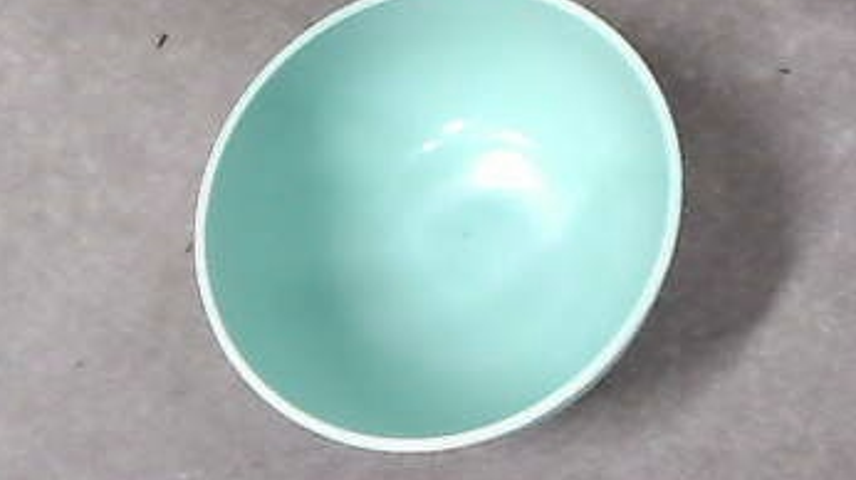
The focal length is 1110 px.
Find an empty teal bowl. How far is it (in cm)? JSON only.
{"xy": [439, 211], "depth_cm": 32.0}
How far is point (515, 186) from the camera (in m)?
0.316
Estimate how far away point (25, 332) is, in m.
0.360
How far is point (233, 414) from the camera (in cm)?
32.9
